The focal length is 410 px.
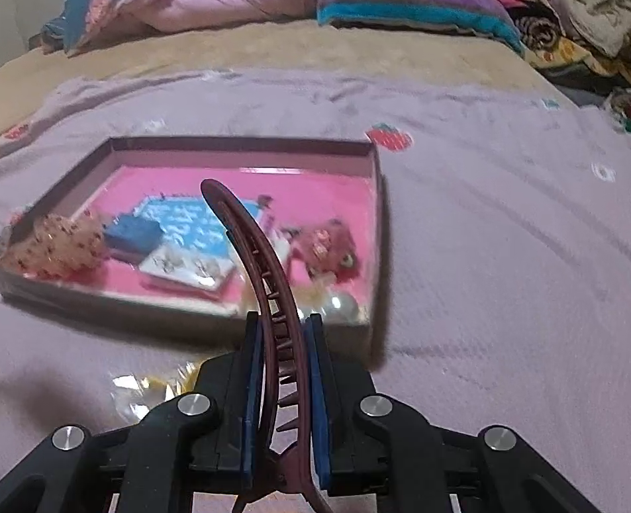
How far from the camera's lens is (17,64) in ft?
3.72

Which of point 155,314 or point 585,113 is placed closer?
point 155,314

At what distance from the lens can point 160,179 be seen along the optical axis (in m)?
0.41

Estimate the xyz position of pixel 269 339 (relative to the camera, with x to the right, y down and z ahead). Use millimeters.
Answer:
(-12, 21, 103)

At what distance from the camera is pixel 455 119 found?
505 mm

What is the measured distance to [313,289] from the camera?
9.66 inches

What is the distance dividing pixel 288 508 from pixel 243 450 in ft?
0.47

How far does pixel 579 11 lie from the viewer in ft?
3.70

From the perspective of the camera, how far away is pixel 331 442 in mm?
70

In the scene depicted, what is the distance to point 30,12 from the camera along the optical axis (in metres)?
1.86

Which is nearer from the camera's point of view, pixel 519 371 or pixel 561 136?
pixel 519 371

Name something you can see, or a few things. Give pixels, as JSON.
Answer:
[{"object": "dark red hair clip", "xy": [264, 294]}]

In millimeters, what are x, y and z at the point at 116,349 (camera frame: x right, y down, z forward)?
(-130, 64, 240)

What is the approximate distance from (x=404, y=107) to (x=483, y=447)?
537 millimetres

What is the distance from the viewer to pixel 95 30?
106.5 centimetres

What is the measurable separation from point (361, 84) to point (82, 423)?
595 mm

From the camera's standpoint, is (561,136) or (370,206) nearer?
(370,206)

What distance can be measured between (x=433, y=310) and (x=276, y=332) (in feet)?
0.60
